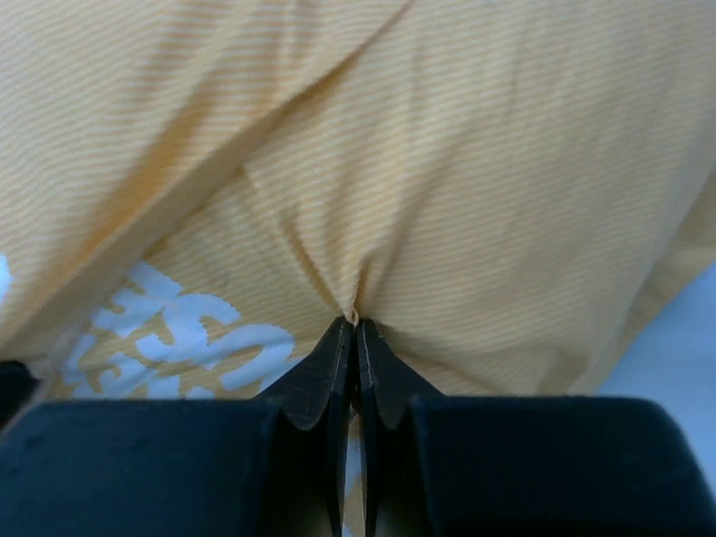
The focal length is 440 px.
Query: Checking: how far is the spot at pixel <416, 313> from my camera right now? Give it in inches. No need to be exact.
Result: 5 in
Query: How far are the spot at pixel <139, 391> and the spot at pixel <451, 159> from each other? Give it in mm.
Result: 118 mm
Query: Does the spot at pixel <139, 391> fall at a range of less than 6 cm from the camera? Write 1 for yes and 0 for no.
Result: 0
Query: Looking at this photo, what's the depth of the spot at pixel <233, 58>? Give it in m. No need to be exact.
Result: 0.11 m
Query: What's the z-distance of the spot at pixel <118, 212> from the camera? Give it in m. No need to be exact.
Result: 0.12 m
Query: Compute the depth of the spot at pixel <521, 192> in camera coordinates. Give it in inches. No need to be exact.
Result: 5 in
